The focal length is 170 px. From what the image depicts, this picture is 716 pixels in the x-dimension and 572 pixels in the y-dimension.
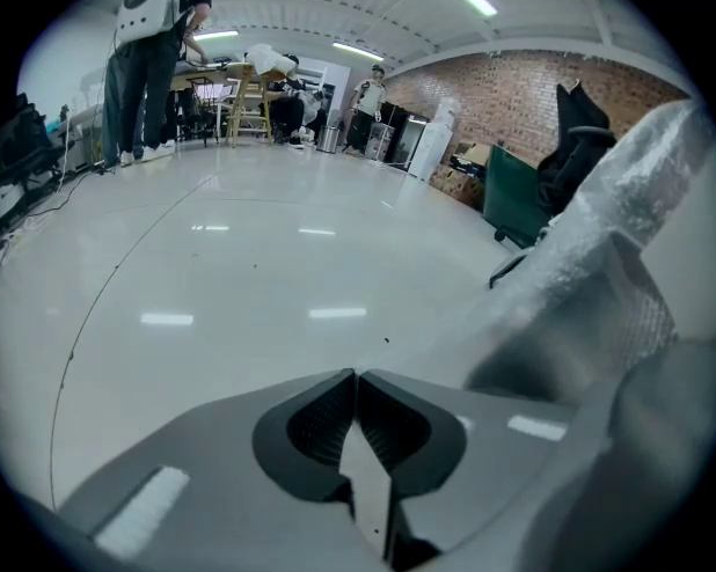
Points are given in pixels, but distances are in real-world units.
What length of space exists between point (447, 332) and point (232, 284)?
266mm

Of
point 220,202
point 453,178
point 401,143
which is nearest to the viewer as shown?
point 220,202

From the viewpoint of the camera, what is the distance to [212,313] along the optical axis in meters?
0.140

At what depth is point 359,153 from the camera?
2.720 m

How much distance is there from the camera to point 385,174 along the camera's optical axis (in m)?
1.336

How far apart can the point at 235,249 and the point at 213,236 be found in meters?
0.055

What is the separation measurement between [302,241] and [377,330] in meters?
0.181

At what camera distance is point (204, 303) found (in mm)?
144

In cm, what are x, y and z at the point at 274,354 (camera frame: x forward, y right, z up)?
(13.5, -7.1, -5.9)

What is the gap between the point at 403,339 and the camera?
0.183 metres

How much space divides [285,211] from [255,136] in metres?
4.439

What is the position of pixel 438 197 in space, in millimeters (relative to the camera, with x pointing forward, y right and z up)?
(1255, 649, 716)

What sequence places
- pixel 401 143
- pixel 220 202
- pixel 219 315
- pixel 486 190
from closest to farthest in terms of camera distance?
pixel 219 315, pixel 220 202, pixel 486 190, pixel 401 143

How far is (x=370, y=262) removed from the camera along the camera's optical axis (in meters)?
0.276

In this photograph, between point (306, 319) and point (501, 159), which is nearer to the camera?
point (306, 319)

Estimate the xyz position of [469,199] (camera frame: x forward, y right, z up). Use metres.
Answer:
(1.720, 1.299, 1.006)

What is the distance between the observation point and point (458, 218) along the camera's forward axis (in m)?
0.843

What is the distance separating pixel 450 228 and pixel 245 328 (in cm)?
69.4

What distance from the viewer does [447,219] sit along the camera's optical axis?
713mm

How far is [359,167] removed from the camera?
1.266m

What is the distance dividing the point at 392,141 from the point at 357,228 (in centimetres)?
382.7

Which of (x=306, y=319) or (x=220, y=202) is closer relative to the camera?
(x=306, y=319)

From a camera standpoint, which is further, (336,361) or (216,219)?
(216,219)
